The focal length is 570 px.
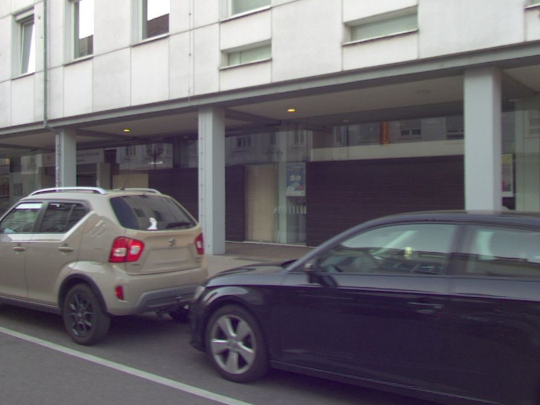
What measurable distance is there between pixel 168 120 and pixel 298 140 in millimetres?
3729

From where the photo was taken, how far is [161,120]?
618 inches

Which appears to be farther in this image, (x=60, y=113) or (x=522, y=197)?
(x=60, y=113)

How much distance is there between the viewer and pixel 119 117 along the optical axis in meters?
15.1

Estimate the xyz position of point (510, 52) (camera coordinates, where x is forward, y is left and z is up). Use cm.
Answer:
(916, -375, 230)

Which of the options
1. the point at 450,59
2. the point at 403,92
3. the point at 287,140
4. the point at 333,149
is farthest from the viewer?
the point at 287,140

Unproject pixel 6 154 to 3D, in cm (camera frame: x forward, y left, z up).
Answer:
(2548, 1217, 216)

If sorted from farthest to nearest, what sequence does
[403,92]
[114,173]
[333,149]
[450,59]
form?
[114,173]
[333,149]
[403,92]
[450,59]

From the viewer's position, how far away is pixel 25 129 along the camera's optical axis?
714 inches

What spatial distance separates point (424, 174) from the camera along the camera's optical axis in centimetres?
1317

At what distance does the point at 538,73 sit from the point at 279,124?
23.0ft

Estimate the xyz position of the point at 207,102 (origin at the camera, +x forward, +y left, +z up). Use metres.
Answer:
(13.15, 1.47, 2.27)

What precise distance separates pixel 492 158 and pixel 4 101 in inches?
624

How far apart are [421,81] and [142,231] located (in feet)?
23.2

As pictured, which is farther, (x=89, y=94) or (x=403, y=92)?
(x=89, y=94)

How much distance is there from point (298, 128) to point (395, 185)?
152 inches

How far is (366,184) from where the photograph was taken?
14.0 meters

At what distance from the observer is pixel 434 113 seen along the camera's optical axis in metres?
14.5

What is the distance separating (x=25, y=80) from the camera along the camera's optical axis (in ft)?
58.8

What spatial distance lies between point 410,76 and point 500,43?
1751mm

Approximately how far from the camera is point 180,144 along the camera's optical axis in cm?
1883

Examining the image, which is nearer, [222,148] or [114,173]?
[222,148]

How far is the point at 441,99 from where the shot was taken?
493 inches
